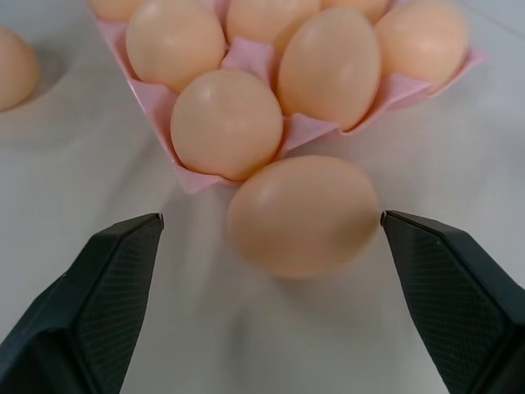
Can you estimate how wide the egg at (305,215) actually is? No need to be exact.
That'd be about 5 cm.
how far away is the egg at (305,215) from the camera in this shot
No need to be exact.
9 cm, roughly.
